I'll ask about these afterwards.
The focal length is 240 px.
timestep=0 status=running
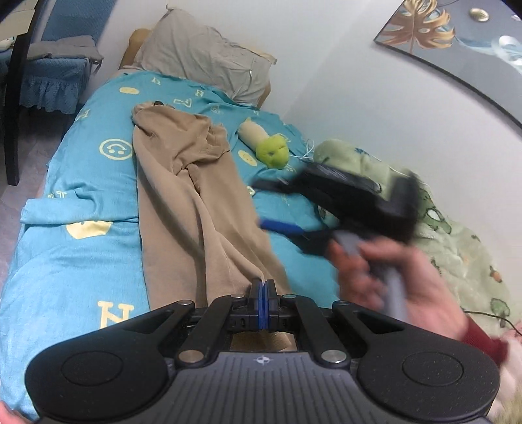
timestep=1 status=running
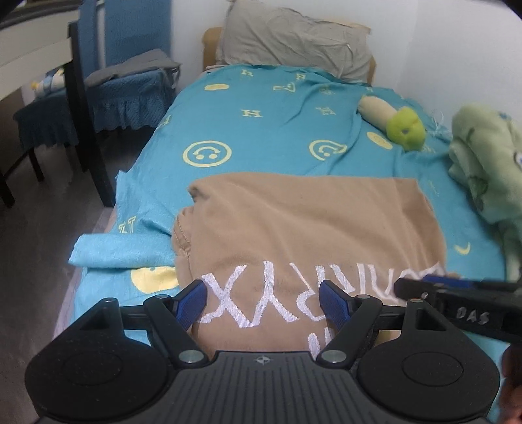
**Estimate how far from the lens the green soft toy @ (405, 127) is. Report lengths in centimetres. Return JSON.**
{"answer_cm": 48.9}

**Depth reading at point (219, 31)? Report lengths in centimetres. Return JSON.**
{"answer_cm": 87.4}

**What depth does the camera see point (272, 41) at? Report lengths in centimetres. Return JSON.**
{"answer_cm": 80.1}

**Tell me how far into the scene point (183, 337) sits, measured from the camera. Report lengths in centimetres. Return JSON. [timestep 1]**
{"answer_cm": 6.9}

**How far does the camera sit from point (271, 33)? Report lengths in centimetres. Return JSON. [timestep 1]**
{"answer_cm": 78.4}

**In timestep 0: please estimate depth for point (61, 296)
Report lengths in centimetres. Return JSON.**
{"answer_cm": 19.5}

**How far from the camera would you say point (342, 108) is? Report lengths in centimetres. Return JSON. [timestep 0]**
{"answer_cm": 122.3}

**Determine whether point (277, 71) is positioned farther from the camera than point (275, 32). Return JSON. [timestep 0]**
{"answer": true}

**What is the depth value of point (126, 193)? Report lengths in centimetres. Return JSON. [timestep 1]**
{"answer_cm": 28.0}

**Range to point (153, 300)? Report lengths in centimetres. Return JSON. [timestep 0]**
{"answer_cm": 25.7}

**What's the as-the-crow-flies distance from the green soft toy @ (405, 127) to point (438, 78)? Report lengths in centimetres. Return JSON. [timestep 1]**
{"answer_cm": 81.4}

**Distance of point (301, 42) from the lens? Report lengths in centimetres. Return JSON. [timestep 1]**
{"answer_cm": 80.4}

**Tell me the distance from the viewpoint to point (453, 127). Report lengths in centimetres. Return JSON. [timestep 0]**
{"answer_cm": 72.7}

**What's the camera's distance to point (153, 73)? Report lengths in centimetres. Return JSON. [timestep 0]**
{"answer_cm": 78.6}

